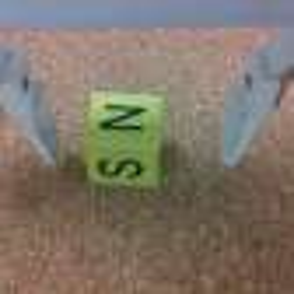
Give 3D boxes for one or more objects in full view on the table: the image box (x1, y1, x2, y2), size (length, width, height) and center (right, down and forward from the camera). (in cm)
- yellow cube: [84, 94, 161, 189]; [3.5, 3.5, 3.5]; [-1.1, -0.2, 18.9] cm

